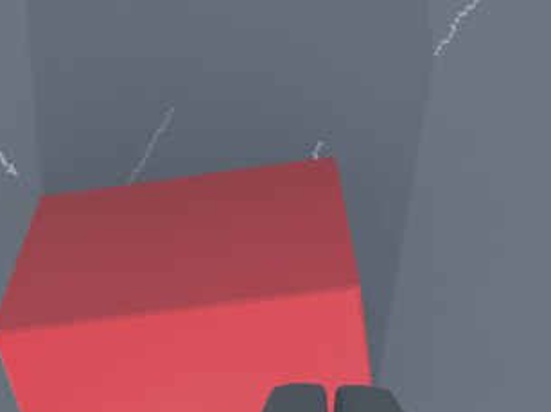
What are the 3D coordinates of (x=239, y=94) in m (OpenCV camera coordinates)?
(-0.005, -0.016, 0.131)

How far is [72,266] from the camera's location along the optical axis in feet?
0.399

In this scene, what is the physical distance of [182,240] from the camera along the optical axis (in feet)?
0.404

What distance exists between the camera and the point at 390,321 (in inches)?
6.07

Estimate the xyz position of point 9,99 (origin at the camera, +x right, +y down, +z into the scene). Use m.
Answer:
(-0.038, -0.015, 0.130)

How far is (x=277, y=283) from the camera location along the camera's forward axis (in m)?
0.112

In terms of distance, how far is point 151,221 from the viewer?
12.8 cm

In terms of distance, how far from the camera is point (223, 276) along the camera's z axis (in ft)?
0.377

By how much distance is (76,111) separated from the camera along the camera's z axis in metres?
0.132

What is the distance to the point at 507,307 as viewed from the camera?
15.3 cm
